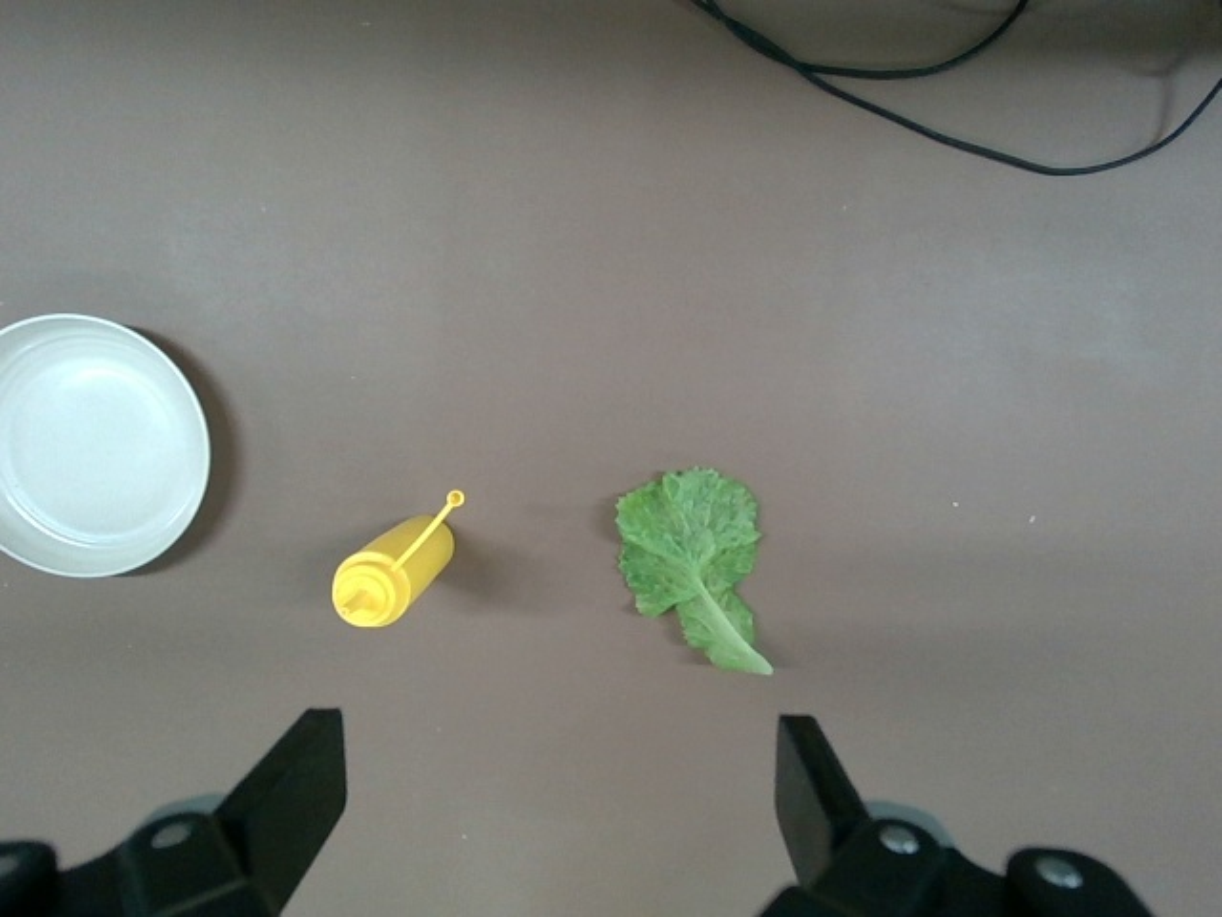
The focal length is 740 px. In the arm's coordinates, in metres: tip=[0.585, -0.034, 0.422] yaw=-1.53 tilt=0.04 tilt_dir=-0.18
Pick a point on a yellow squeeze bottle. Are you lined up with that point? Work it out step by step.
Yellow squeeze bottle: pixel (379, 581)
Spot straight below the gripper: (593, 495)
Gap right in the image ~ -0.125 m
Gap up in the image ~ -0.031 m
Image right, in the arm's axes = (cos(yaw), sin(yaw)) = (cos(-1.53), sin(-1.53)) = (0.041, -0.999)
Image up, in the arm's axes = (-sin(yaw), cos(yaw)) = (0.999, 0.041)
Move = gap right * image right + gap up * image up = -0.125 * (0.041, -0.999) + (-0.031) * (0.999, 0.041) = (-0.036, 0.124) m
New position = tip + move = (0.585, -0.034) + (-0.036, 0.124) = (0.549, 0.090) m
Length of the move = sqrt((-0.036)**2 + 0.124**2) = 0.129 m
Lined up (within 0.02 m)? 0.129 >= 0.02, so no
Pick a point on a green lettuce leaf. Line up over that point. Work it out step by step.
Green lettuce leaf: pixel (690, 533)
Spot straight below the gripper: (593, 495)
Gap right in the image ~ 0.075 m
Gap up in the image ~ -0.029 m
Image right, in the arm's axes = (cos(yaw), sin(yaw)) = (cos(-1.53), sin(-1.53)) = (0.041, -0.999)
Image up, in the arm's axes = (-sin(yaw), cos(yaw)) = (0.999, 0.041)
Move = gap right * image right + gap up * image up = 0.075 * (0.041, -0.999) + (-0.029) * (0.999, 0.041) = (-0.026, -0.076) m
New position = tip + move = (0.585, -0.034) + (-0.026, -0.076) = (0.559, -0.110) m
Length of the move = sqrt((-0.026)**2 + (-0.076)**2) = 0.080 m
Lined up before the move (within 0.02 m)? 0.080 >= 0.02, so no
